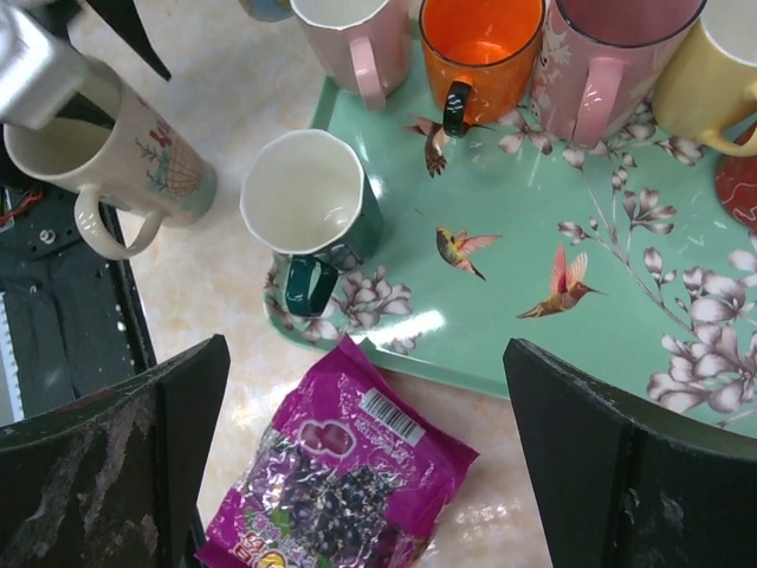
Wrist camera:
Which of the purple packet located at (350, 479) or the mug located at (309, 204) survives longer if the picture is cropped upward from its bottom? the mug
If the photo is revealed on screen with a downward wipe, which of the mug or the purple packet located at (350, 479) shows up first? the mug
